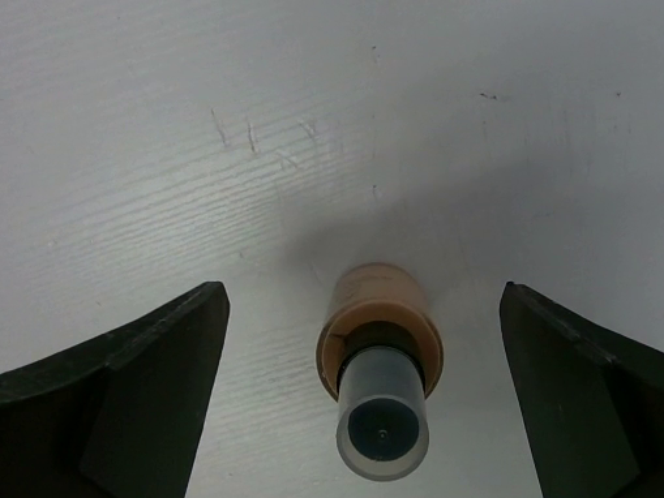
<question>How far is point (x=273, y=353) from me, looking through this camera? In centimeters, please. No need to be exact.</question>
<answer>20 cm</answer>
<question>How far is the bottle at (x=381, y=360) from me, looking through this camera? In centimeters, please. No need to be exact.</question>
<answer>12 cm</answer>
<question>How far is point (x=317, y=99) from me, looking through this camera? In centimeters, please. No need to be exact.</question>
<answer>18 cm</answer>
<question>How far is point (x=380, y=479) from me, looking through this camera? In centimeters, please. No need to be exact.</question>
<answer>11 cm</answer>
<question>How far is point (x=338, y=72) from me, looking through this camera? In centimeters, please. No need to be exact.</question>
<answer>18 cm</answer>
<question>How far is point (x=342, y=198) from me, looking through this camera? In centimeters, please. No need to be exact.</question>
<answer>19 cm</answer>
